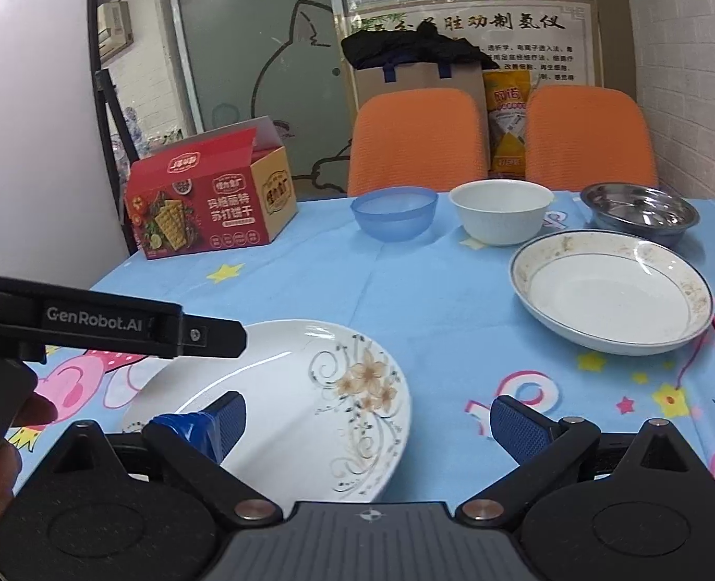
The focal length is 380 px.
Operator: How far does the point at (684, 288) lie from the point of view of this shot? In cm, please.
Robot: 24.5
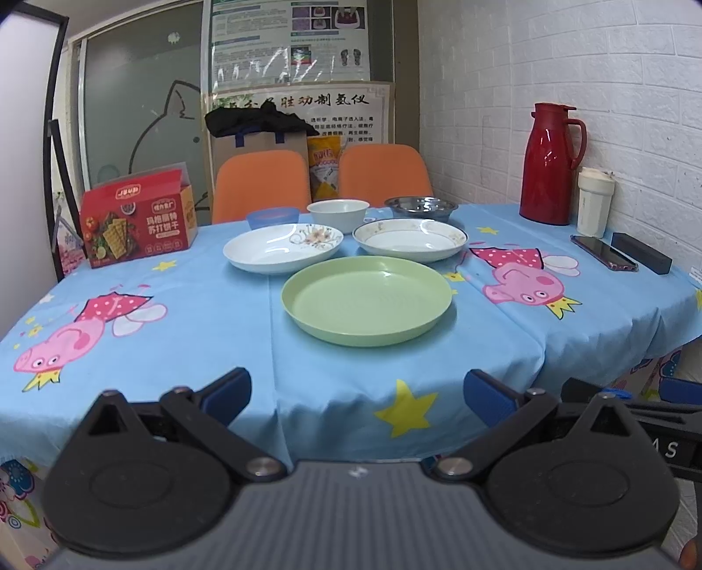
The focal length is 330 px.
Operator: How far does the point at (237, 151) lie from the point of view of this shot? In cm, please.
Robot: 128.8
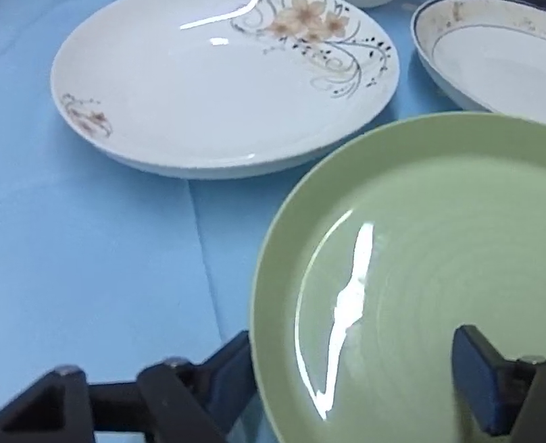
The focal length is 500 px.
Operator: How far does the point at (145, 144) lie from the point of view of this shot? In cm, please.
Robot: 23.7
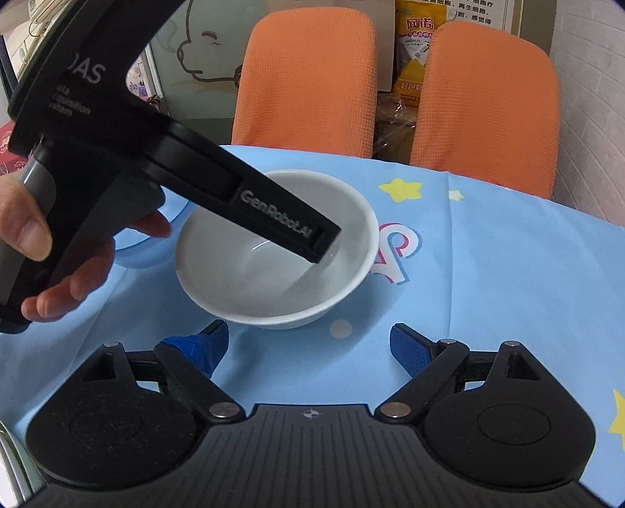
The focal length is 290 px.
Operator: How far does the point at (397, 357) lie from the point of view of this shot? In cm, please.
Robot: 12.6
